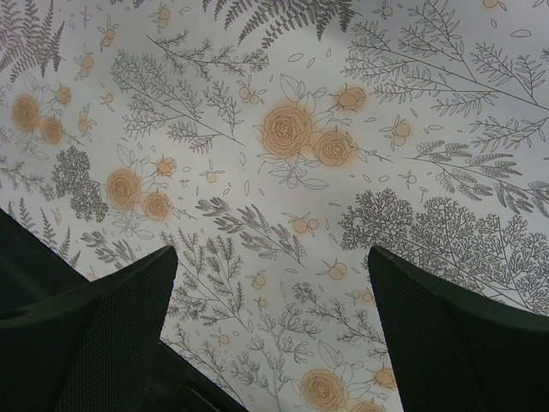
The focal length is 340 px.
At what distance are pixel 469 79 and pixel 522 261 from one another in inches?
5.15

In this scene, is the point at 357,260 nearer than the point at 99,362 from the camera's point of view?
No

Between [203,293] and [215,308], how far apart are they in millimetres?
18

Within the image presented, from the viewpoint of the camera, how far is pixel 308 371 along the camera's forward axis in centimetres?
28.7

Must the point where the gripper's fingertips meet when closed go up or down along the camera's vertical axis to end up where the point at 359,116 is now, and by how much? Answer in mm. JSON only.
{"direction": "up", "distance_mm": 90}

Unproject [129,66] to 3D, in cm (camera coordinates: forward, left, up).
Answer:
(31.1, 13.5, 13.3)

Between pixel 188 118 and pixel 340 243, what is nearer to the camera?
pixel 340 243

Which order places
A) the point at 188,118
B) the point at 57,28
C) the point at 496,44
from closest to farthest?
the point at 496,44, the point at 188,118, the point at 57,28

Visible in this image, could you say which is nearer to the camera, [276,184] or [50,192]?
[276,184]

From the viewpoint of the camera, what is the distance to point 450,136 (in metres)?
0.236

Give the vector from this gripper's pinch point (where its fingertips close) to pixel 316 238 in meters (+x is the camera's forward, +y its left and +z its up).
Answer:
(0.124, -0.035, -0.004)

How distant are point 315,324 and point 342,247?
0.070m

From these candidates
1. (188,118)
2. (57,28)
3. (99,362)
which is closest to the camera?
(99,362)

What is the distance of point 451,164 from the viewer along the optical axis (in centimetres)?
23.8

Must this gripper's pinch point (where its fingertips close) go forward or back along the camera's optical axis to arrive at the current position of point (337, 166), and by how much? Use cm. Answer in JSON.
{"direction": "forward", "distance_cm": 11.3}

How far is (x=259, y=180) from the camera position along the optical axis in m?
0.283

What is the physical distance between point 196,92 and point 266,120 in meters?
0.070

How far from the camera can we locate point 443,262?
246 mm

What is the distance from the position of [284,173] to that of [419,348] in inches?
7.66

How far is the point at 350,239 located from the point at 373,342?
0.085 meters

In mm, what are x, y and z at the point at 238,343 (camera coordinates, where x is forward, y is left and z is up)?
(305, 33, -122)

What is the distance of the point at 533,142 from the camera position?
222 mm

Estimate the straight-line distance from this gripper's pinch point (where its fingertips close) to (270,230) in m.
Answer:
0.135

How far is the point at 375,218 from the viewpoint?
258mm

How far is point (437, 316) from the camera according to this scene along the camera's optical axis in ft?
0.283

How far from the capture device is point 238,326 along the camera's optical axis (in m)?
0.303

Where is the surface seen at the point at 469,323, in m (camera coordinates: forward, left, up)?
(0.072, -0.042, -0.024)
